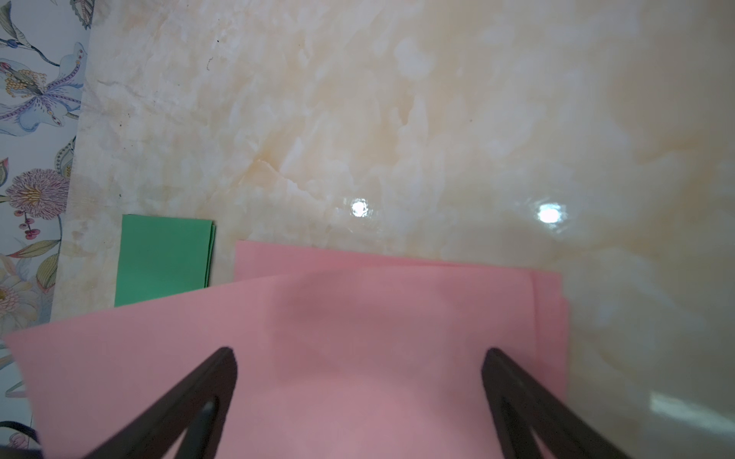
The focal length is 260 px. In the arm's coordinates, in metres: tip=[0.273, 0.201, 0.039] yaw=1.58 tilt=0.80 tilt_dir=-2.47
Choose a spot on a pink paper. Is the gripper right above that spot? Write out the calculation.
Pink paper: at (361, 348)
Going straight down, the gripper lands at: (392, 346)
Error right in the picture ~ -0.017 m
Error up in the picture ~ -0.004 m
Picture right, in the arm's axes = (cos(yaw), sin(yaw)) = (cos(1.58), sin(1.58)) = (-0.009, 1.000)
Picture up, in the arm's axes = (-sin(yaw), cos(yaw)) = (-1.000, -0.009)
Move = error right * picture right + error up * picture up = -0.017 * (-0.009, 1.000) + (-0.004) * (-1.000, -0.009) = (0.004, -0.017) m
New position = tip + move = (0.273, 0.201) + (0.004, -0.017) = (0.277, 0.184) m
Length of the move = sqrt(0.004**2 + (-0.017)**2) = 0.017 m
Lined up (within 0.02 m)? 0.017 < 0.02, so yes
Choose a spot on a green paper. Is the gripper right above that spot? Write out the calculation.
Green paper: at (164, 246)
Going straight down, the gripper lands at: (392, 346)
Error right in the picture ~ -0.235 m
Error up in the picture ~ 0.045 m
Picture right, in the arm's axes = (cos(yaw), sin(yaw)) = (cos(1.58), sin(1.58)) = (-0.009, 1.000)
Picture up, in the arm's axes = (-sin(yaw), cos(yaw)) = (-1.000, -0.009)
Move = error right * picture right + error up * picture up = -0.235 * (-0.009, 1.000) + 0.045 * (-1.000, -0.009) = (-0.043, -0.235) m
New position = tip + move = (0.273, 0.201) + (-0.043, -0.235) = (0.230, -0.034) m
Length of the move = sqrt((-0.043)**2 + (-0.235)**2) = 0.239 m
Lined up (within 0.02 m)? 0.239 >= 0.02, so no
